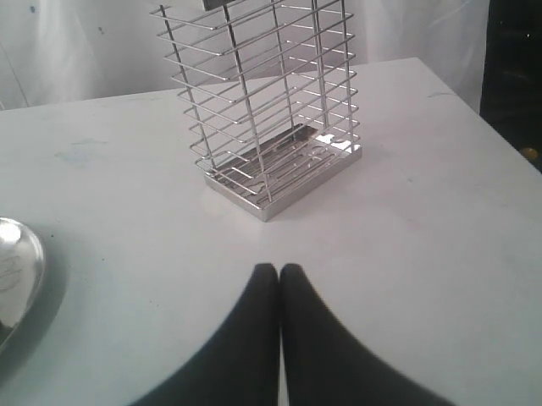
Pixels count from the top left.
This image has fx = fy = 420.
Q: Depth estimate for the spot at pixel (50, 48), please. Tell me briefly.
A: It's about 74.5 cm away.
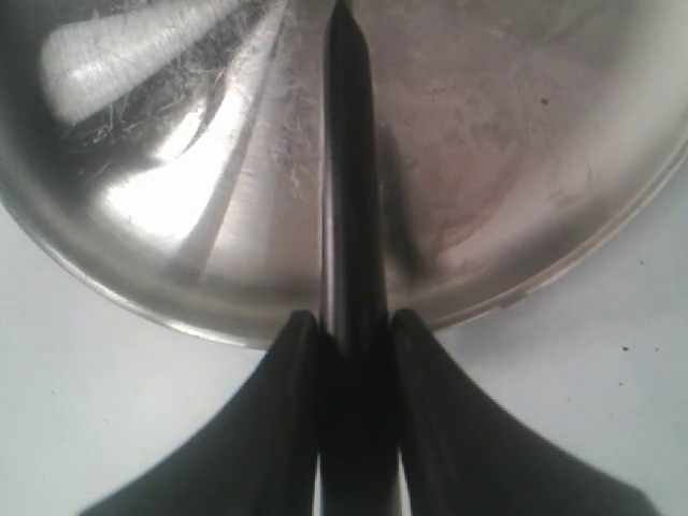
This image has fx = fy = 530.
Q: Depth estimate for the black knife at (346, 161), please. Tell me briefly.
A: It's about 11.9 cm away.
